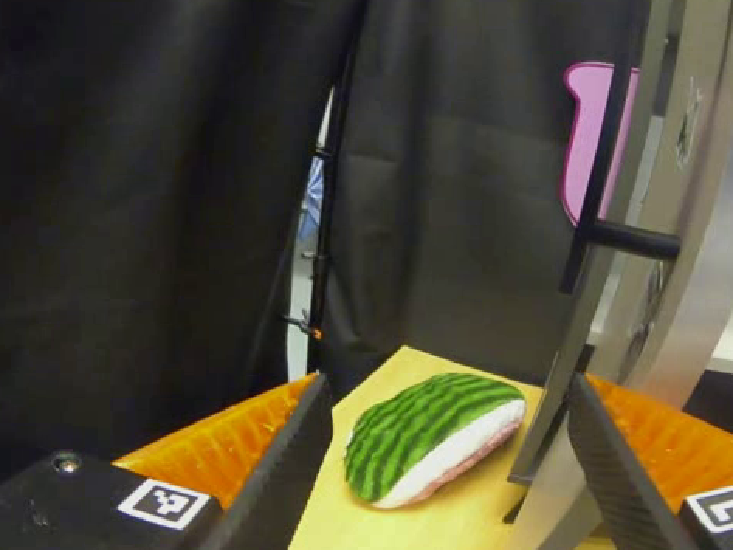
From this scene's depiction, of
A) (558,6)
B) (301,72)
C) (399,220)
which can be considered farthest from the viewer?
(399,220)

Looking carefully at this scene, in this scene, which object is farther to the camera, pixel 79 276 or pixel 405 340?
pixel 405 340

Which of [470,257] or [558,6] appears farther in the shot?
[470,257]

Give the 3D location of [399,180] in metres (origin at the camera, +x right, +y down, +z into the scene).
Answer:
(0.050, -0.168, 0.765)

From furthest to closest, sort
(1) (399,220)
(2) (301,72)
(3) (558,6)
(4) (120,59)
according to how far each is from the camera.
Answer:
1. (1) (399,220)
2. (2) (301,72)
3. (3) (558,6)
4. (4) (120,59)

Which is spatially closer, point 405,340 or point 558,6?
point 558,6

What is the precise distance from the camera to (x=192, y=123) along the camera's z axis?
0.55 m

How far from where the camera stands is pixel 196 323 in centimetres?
70.4

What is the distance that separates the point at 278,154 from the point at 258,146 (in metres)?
0.03

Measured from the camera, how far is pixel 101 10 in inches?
14.93

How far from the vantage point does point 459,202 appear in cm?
72.1

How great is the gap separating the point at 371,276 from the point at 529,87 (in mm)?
449

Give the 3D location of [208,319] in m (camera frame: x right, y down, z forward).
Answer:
(-0.238, 0.085, 0.723)

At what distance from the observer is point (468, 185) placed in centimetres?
70.1

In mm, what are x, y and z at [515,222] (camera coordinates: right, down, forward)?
(212, -83, 682)

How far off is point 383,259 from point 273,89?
0.37 metres

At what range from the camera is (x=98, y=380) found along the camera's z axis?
0.59 metres

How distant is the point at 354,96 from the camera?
753 millimetres

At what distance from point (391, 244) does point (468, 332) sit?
0.21 metres

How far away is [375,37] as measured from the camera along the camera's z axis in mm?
692

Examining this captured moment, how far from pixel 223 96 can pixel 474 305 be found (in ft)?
1.68

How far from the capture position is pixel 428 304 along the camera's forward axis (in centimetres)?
82.5

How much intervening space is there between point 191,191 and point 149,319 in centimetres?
20.4
